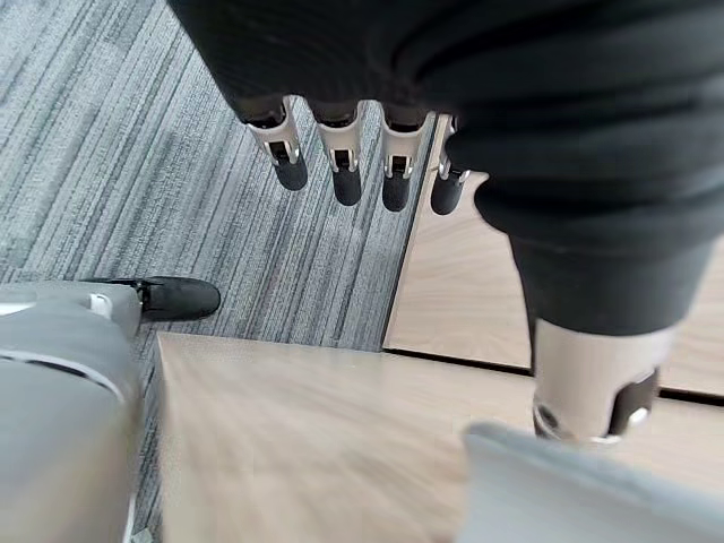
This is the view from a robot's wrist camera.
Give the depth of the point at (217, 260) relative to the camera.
Maybe 60.5 cm.
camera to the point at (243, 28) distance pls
Its depth is about 6.6 cm.
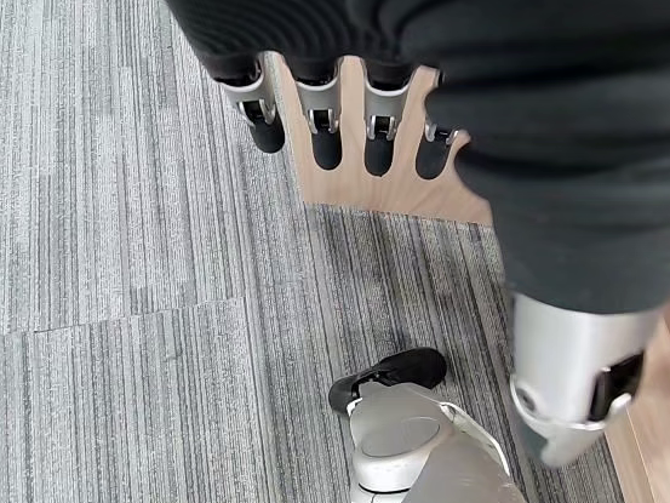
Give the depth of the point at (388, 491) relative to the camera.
Maybe 24.7 cm.
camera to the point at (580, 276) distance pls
Its depth is about 6.0 cm.
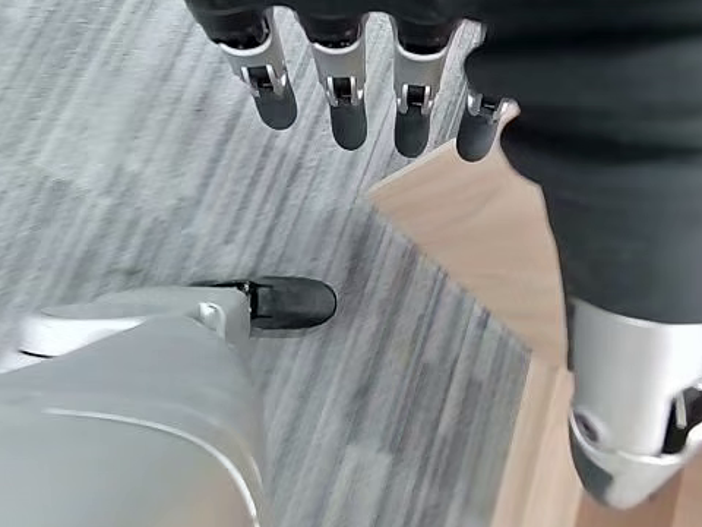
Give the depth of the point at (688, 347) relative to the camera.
Maybe 6.6 cm.
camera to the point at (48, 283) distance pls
Its depth is about 54.8 cm.
